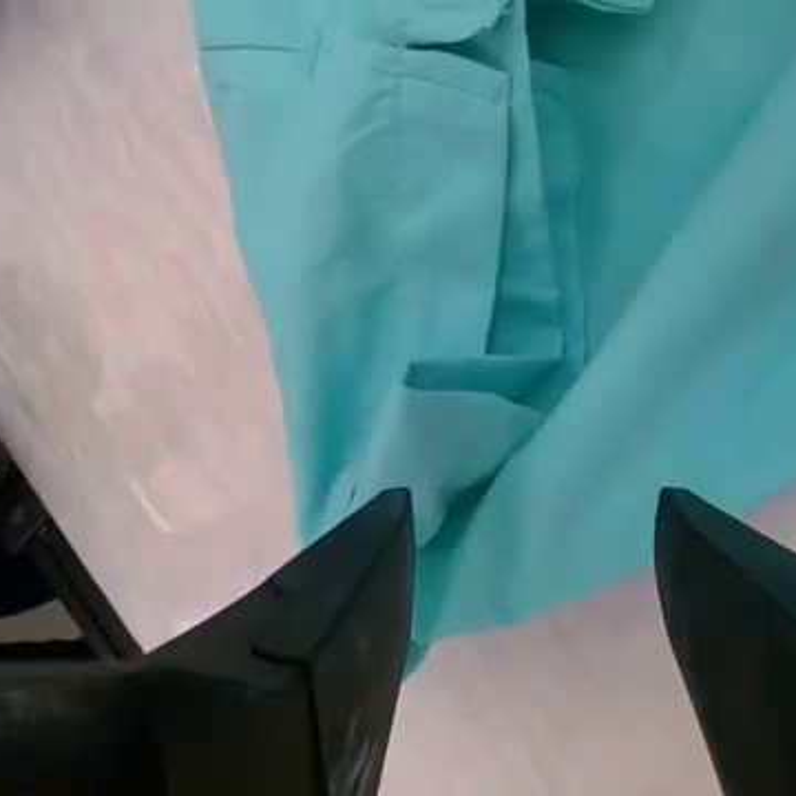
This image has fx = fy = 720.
### From the camera, how far is the teal cloth @ (682, 290)? No need to be exact.
about 153 millimetres

### Does reaching the teal cloth @ (682, 290) mean moving the hand left or right?
right

### Vertical misalignment, gripper frame, to the teal cloth @ (682, 290): how much and which way? No need to be exact.
up: 24 millimetres

